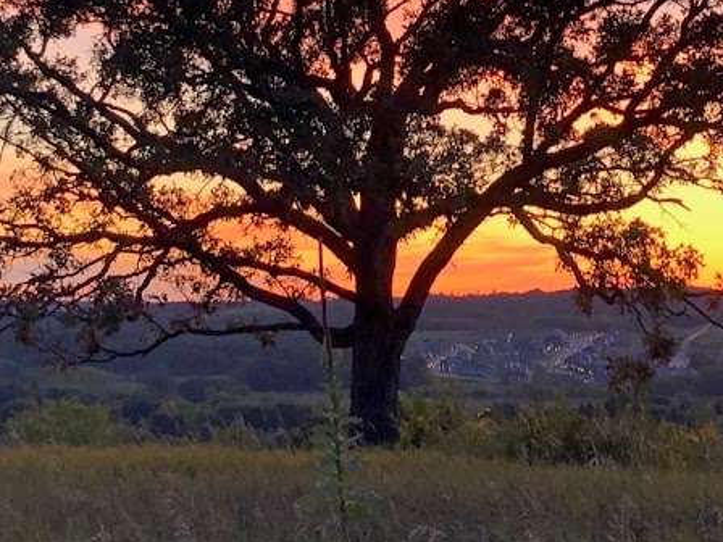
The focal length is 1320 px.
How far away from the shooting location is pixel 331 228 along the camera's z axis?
705 inches

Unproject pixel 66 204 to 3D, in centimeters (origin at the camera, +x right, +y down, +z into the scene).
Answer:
(-400, -90, 1766)

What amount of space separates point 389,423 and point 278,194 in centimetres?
355

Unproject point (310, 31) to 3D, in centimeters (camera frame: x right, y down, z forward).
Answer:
(-67, -318, 1729)

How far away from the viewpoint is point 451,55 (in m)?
16.6

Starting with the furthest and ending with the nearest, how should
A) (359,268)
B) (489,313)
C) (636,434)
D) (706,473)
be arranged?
1. (489,313)
2. (359,268)
3. (636,434)
4. (706,473)

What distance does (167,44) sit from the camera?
645 inches

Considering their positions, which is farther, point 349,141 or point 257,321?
point 257,321

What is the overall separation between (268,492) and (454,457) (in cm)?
357

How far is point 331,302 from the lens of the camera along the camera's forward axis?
20156mm

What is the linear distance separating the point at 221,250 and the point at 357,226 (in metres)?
1.85

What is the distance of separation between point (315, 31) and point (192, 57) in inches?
68.2

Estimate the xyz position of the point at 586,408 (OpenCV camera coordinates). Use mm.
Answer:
(2957, 1802, 17895)

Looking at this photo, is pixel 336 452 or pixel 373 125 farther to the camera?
pixel 373 125

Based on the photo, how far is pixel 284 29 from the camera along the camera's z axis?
17234 millimetres

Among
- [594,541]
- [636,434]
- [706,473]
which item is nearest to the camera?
[594,541]

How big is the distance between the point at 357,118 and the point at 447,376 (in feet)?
65.0

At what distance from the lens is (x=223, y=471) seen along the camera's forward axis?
43.8 ft

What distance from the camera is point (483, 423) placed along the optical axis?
18089 millimetres

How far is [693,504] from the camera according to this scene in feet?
33.5

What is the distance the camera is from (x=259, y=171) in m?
15.5

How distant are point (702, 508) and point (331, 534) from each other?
282 centimetres

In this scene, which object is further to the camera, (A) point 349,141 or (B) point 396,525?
(A) point 349,141
